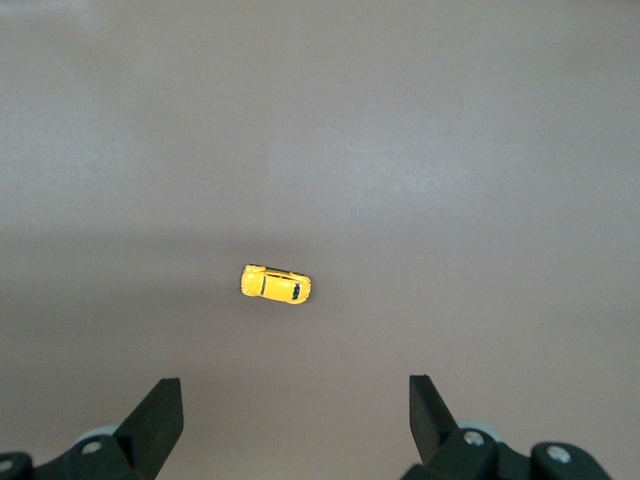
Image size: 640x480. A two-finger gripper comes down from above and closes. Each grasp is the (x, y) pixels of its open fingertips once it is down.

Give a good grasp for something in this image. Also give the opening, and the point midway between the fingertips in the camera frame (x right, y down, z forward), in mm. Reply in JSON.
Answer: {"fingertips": [[273, 301], [280, 264]], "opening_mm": 60, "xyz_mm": [-70, 64, 600]}

